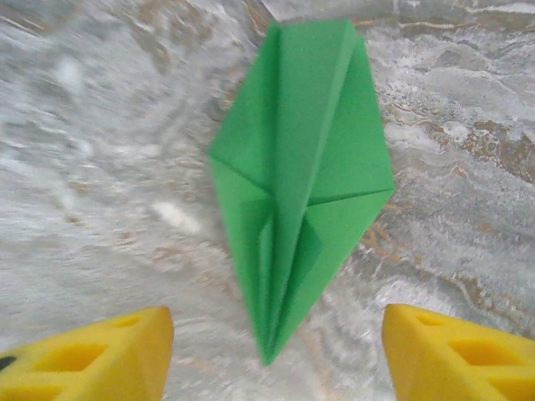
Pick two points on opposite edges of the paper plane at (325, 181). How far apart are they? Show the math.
True size ≈ 10.5 cm
Edges: (220, 205), (390, 167)
Apparent size = sqrt((390 - 220)^2 + (205 - 167)^2) = 174 px
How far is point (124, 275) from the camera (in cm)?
20.3
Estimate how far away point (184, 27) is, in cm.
20.6
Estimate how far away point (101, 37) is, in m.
0.204
